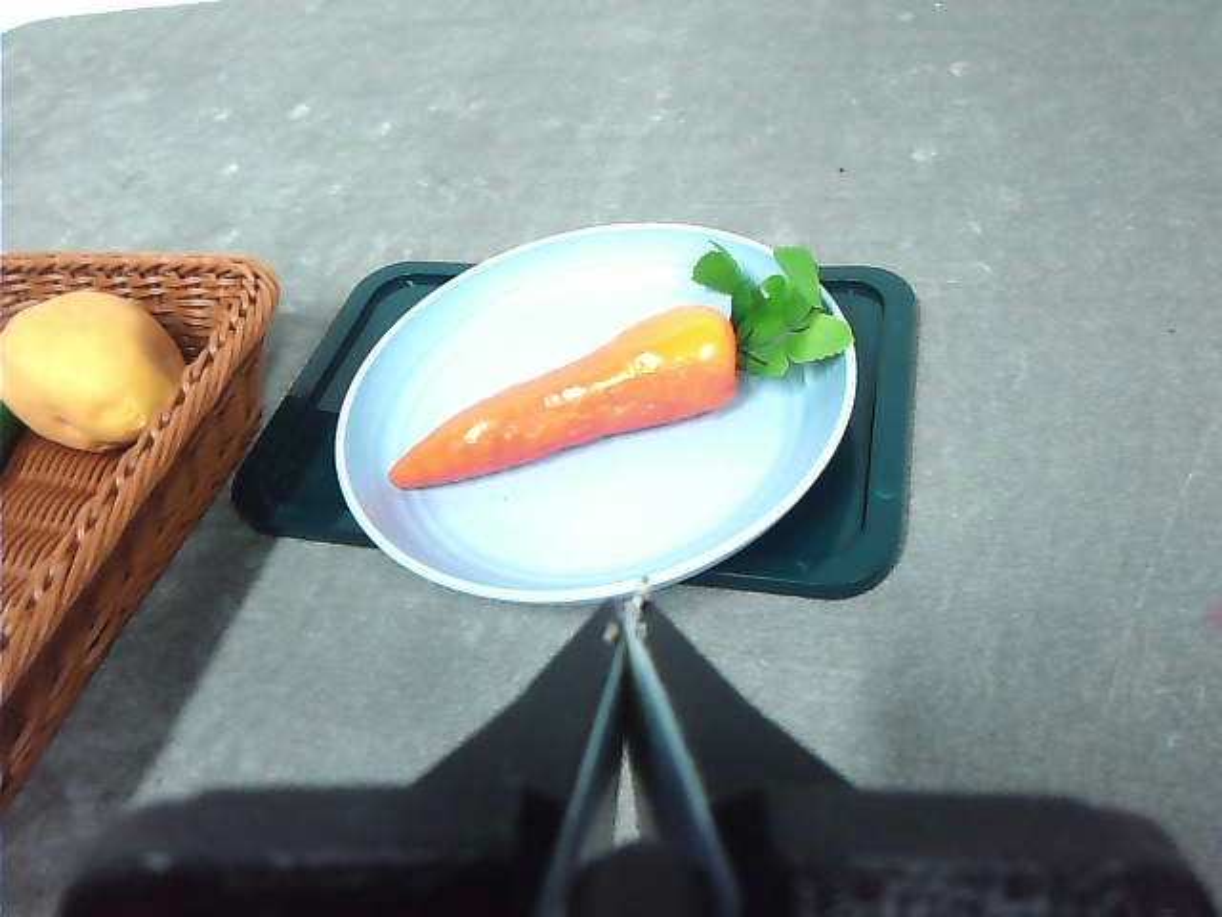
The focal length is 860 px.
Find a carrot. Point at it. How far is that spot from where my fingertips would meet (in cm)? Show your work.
Where the fingertips would meet: pixel (633, 662), depth ≈ 12.3 cm
Carrot: pixel (571, 398), depth ≈ 31.5 cm
Ahead = object depth − fingertip depth = 31.5 − 12.3 = 19.2 cm
Right of the fingertips ≈ -2.1 cm
Down from the fingertips ≈ -5.1 cm
Straight-line distance = √(ahead² + right² + down²) = √(19.2² + (-2.1)² + (-5.1)²) = 20.0 cm
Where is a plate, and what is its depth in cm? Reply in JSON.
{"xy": [571, 528], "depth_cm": 31.2}
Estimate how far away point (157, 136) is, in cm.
60.3
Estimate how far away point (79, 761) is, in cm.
29.7
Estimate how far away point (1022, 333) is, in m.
0.343
